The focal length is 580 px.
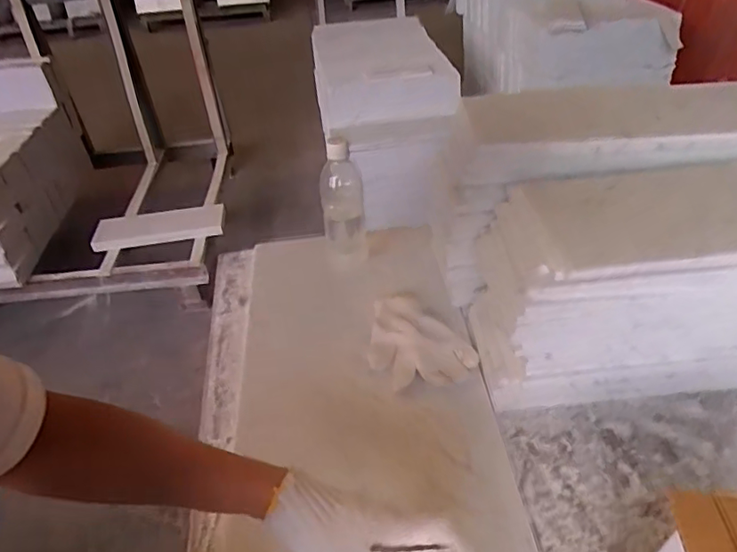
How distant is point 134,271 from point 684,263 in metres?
1.93

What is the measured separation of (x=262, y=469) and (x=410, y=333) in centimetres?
36.6

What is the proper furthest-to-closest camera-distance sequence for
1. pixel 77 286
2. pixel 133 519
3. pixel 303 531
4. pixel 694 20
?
pixel 694 20 > pixel 77 286 > pixel 133 519 > pixel 303 531

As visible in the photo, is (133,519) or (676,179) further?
(133,519)

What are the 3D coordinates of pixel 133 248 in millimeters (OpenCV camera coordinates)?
(-896, -103, 2189)

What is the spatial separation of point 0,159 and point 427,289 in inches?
81.55

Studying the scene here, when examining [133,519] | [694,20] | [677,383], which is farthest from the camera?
[694,20]

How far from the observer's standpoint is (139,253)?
7.258 ft

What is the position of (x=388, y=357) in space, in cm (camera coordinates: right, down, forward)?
(2.6, 10.5, 74.2)

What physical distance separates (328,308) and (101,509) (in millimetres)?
1024

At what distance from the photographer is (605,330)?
58.4 cm

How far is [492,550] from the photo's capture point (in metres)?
0.55

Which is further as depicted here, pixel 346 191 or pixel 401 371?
pixel 346 191

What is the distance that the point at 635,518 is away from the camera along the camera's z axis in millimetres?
571

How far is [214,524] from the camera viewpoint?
0.60 metres

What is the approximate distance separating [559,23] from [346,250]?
129.5 centimetres

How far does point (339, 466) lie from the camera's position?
2.038 ft

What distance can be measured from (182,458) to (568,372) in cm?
39.5

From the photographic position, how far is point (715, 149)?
0.65 m

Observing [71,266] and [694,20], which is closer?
[71,266]

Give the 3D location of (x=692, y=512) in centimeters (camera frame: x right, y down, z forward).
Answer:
(20.7, 15.1, 36.8)

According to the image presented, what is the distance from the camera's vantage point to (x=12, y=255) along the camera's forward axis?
1.98 metres

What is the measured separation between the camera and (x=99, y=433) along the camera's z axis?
41.5 centimetres
